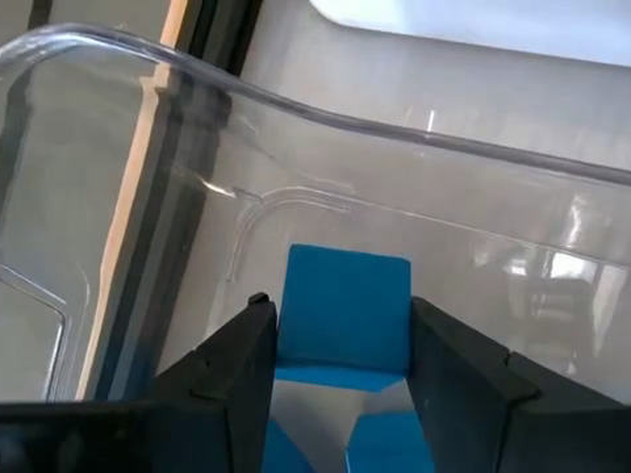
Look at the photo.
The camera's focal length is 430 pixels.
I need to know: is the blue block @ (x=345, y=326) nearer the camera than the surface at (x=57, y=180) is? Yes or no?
Yes.
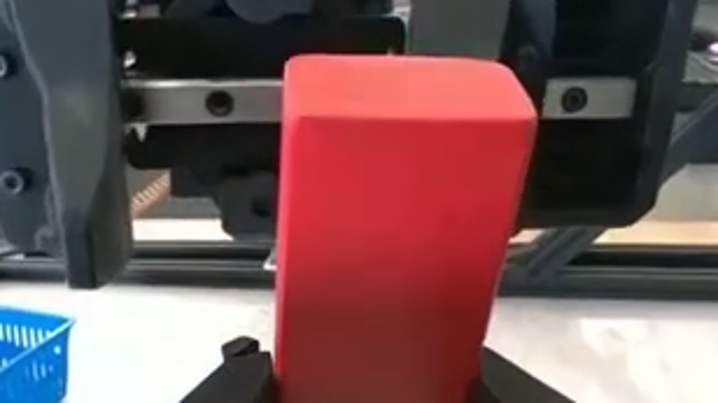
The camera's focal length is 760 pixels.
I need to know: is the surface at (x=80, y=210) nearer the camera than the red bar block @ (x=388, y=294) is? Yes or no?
No.
